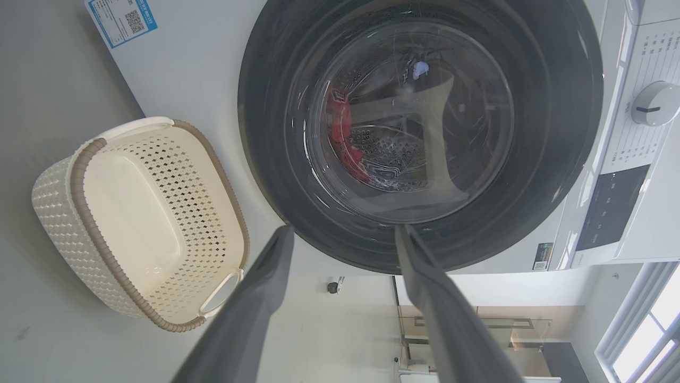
Calculate the distance from pixel (x=79, y=157) to pixel (x=290, y=93).
A) 19.3 in
B) 42.2 in
C) 8.8 in
D) 4.0 in
C
What is the depth value of pixel (x=79, y=157)?
A) 9.0 in
B) 12.6 in
A
I'd like the distance from the camera to pixel (x=189, y=202).
A) 31.6 in
B) 9.5 in
C) 57.6 in
D) 17.4 in
D
Which has the lower depth value, pixel (x=160, y=267) or pixel (x=290, y=93)?
A) pixel (x=160, y=267)
B) pixel (x=290, y=93)
B
Compute the depth of pixel (x=376, y=215) in camera coordinates.
A) 16.9 in
B) 29.2 in
A
how far away is pixel (x=189, y=202) from pixel (x=376, y=215)
A) 24.8 in
B) 12.4 in
B
